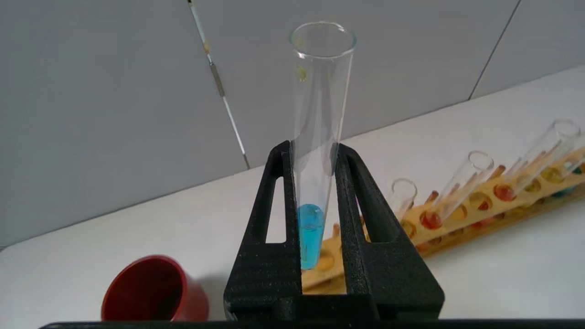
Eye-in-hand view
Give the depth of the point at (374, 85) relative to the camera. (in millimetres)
421
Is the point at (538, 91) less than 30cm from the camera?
No
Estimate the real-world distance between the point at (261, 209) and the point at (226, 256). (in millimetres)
329
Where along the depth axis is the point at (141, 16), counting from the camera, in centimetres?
26.6
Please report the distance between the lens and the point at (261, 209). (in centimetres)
9.7
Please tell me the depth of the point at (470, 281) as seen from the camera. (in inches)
13.5
